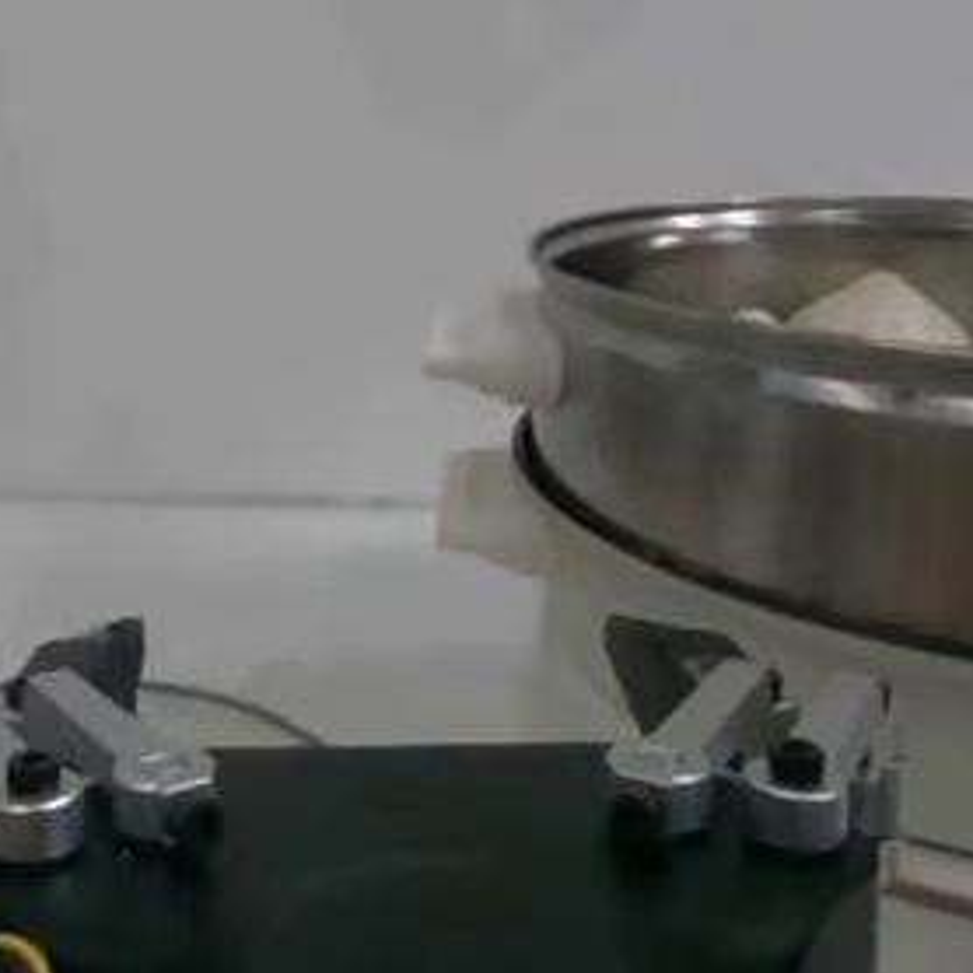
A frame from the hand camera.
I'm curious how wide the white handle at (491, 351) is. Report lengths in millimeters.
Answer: 41 millimeters
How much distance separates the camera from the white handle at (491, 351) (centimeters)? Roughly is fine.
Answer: 37 centimeters
